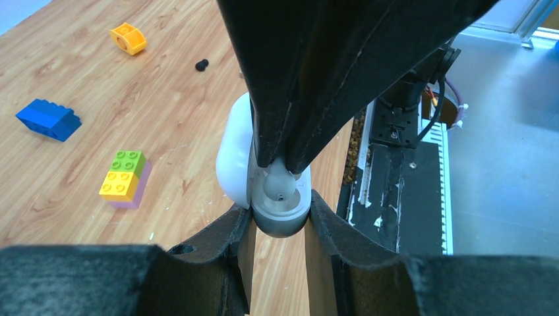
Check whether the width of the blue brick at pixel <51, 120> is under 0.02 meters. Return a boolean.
false
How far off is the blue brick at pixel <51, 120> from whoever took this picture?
40.1 centimeters
